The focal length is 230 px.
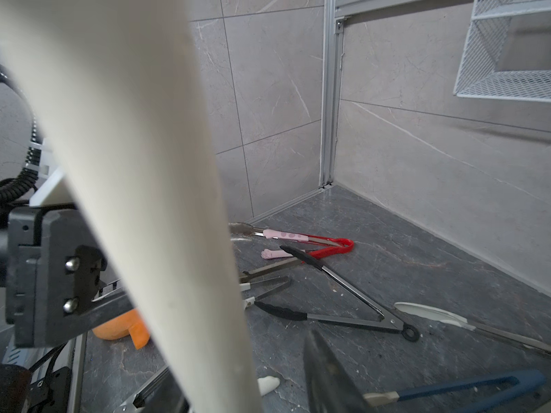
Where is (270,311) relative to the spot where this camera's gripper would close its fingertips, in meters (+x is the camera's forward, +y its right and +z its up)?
(0.302, -0.004, -0.118)

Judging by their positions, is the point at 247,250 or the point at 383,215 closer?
the point at 247,250

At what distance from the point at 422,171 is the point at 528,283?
252mm

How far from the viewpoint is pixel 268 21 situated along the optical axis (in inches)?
20.28

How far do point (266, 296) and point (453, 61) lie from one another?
0.521 meters

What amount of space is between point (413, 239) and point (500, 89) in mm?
289

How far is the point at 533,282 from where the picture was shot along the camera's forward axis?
0.437 m

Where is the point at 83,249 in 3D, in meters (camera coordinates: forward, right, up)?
(0.124, -0.109, -0.023)

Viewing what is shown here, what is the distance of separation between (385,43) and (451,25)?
126mm

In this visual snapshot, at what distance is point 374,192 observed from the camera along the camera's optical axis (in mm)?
669

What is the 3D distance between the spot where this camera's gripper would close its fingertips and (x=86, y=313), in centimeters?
10.5

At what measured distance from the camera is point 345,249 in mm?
504

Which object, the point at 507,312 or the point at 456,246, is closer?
the point at 507,312

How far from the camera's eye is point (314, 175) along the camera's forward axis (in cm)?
78.8

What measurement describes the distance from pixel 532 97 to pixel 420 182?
27.4cm

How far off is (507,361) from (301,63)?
64.8 centimetres

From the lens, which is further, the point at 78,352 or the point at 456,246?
the point at 456,246

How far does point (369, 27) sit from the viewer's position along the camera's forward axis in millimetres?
538

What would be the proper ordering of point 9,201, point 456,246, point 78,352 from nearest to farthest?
point 9,201, point 78,352, point 456,246

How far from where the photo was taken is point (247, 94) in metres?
0.555

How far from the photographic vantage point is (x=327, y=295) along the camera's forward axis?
1.421 ft

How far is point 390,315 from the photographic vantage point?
1.232 ft

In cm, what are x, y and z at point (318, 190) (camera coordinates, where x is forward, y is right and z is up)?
(74.2, 13.2, 4.8)

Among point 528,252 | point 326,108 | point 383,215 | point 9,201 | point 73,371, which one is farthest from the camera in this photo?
point 326,108

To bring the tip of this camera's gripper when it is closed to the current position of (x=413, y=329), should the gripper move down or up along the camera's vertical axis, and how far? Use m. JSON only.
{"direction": "down", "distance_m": 0.126}

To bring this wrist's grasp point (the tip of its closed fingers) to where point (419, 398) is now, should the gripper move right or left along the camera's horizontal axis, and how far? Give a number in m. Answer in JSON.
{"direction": "right", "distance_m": 0.056}

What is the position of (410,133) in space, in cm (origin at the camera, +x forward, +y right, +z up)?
(53.7, 29.8, 15.1)
